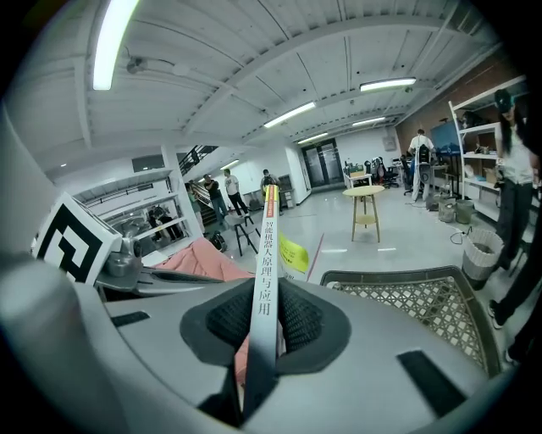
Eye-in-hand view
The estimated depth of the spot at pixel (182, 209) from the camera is 88.1 in.
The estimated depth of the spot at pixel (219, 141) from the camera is 128.0 in.
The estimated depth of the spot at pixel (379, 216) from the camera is 83.7 in.
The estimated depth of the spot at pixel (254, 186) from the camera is 223.9 in.
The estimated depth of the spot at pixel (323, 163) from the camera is 221.3 in.
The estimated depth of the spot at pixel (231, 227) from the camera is 86.6 in.
